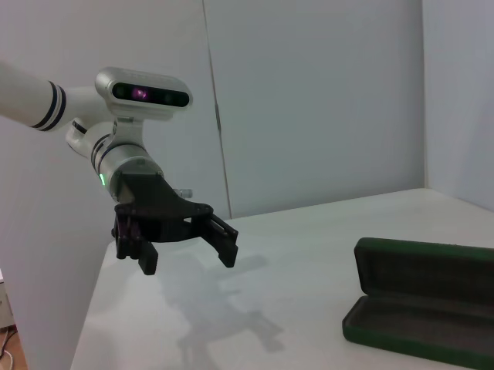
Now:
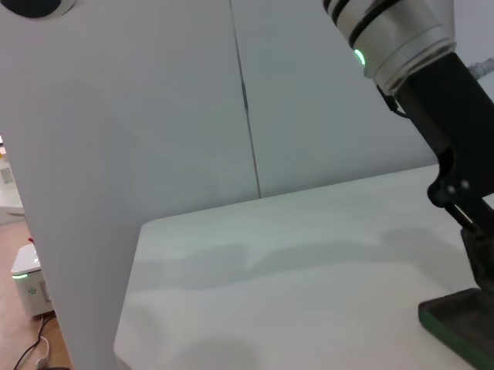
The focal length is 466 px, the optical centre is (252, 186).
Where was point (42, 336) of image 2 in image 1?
[6, 350]
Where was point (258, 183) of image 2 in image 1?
[229, 205]
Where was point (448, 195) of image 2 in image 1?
moved
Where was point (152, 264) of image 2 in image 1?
[115, 285]
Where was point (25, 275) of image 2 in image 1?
out of view
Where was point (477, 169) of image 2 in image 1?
moved
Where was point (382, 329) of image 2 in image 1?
[339, 360]
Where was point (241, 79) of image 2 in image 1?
[215, 101]
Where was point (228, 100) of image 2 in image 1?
[201, 121]
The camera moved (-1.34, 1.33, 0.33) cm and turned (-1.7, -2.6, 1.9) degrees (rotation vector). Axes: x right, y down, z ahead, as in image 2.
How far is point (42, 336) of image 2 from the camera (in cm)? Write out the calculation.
In image 1: (6, 350)
Lens distortion: small
With the camera's turn undone = (6, 350) rotated by (1.7, 2.6, -1.9) degrees = (40, 339)
Parallax in y = 339 - 336 = 3 px, too small to triangulate
Depth ≈ 177.1 cm
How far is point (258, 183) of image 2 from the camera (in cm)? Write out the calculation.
In image 1: (229, 205)
Lens distortion: small
With the camera's turn undone = (229, 205) rotated by (1.7, 2.6, -1.9) degrees = (251, 192)
Parallax in y = 192 - 183 = 9 px, too small to triangulate
Depth ≈ 80.1 cm
